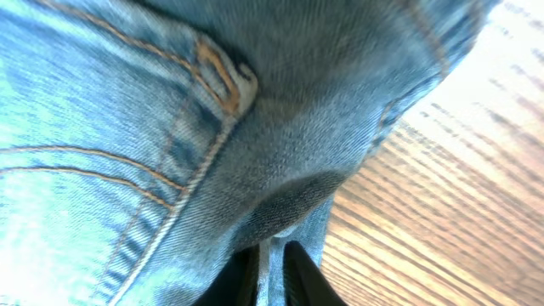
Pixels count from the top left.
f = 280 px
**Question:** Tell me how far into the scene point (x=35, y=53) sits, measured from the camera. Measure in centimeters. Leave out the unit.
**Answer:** 11.1

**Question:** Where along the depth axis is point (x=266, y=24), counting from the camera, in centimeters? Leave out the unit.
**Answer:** 9.6

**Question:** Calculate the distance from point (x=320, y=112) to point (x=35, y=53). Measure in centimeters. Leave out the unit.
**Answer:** 11.7

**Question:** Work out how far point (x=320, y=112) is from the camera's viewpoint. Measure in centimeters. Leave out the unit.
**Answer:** 10.2

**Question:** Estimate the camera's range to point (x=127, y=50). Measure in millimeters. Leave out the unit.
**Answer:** 107

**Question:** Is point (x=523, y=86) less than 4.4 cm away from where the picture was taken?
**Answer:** No

